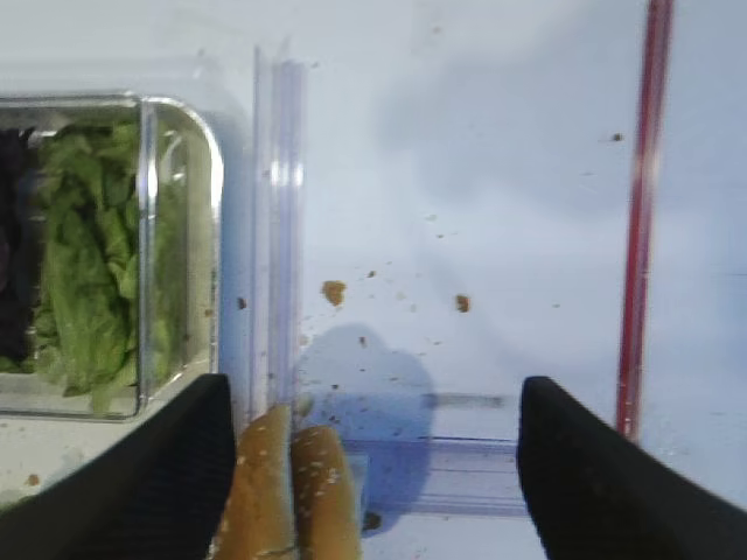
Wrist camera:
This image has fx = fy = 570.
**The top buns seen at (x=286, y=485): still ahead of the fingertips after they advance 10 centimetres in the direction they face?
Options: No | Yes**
No

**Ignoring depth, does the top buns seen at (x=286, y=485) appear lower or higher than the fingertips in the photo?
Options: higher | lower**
lower

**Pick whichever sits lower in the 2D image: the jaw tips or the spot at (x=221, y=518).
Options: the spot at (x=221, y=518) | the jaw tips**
the spot at (x=221, y=518)

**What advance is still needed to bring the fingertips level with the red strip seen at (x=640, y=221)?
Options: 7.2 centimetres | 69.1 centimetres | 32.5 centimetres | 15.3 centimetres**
15.3 centimetres

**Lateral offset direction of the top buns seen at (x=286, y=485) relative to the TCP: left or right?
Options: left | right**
left

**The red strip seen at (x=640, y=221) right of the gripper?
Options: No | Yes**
Yes

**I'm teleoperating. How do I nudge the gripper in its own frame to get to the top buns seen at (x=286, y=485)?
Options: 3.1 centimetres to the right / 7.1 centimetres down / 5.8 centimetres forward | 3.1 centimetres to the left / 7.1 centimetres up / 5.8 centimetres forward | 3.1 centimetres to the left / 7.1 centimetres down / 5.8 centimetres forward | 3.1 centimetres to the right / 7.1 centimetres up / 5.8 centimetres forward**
3.1 centimetres to the left / 7.1 centimetres down / 5.8 centimetres forward

